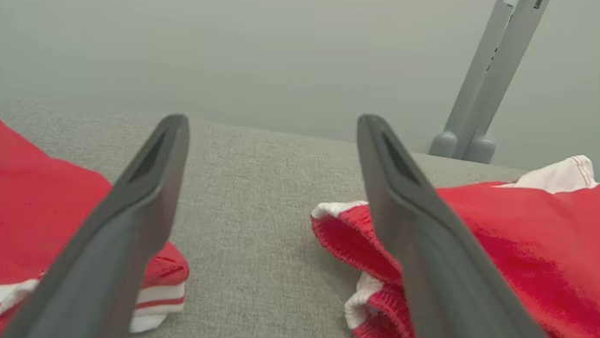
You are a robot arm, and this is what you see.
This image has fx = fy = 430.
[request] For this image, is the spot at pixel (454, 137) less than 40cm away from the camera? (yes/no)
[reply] no
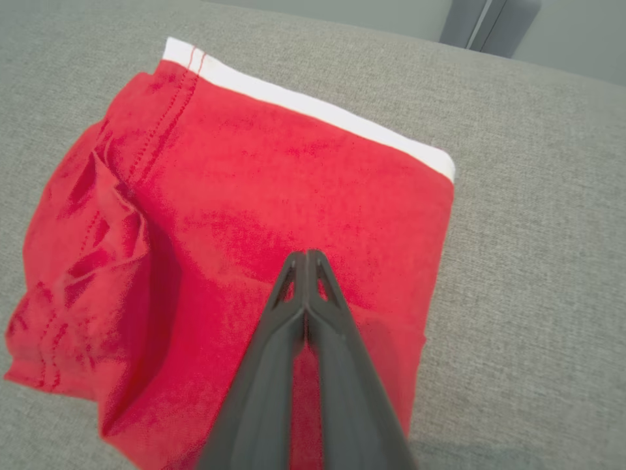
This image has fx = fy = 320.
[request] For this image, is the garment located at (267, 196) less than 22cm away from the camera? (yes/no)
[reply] yes
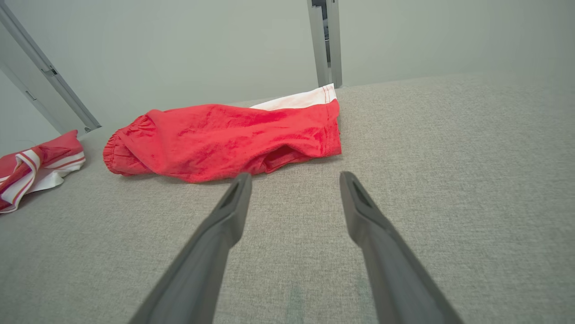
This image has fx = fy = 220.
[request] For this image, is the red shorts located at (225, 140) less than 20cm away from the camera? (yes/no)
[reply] no
